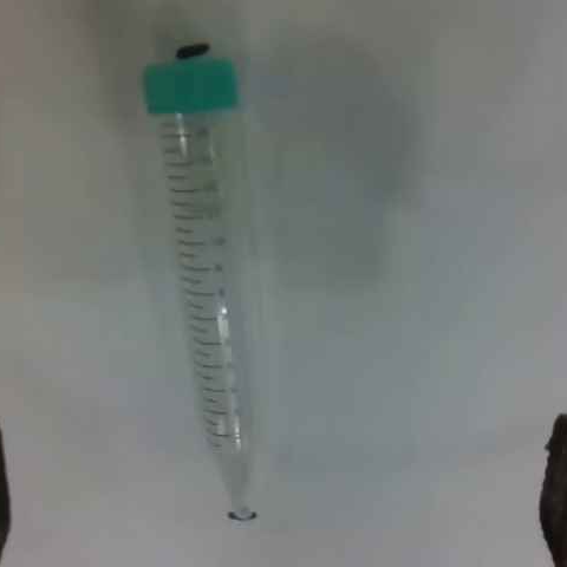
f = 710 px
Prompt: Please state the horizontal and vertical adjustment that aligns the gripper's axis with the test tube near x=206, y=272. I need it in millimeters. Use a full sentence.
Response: Getting the TCP in line with the test tube near x=206, y=272 takes 16 mm to the left and 3 mm up.

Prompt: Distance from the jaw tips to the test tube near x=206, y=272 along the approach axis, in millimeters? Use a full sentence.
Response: In the gripper's forward direction, the gap from the tips to the test tube near x=206, y=272 measures 85 mm.

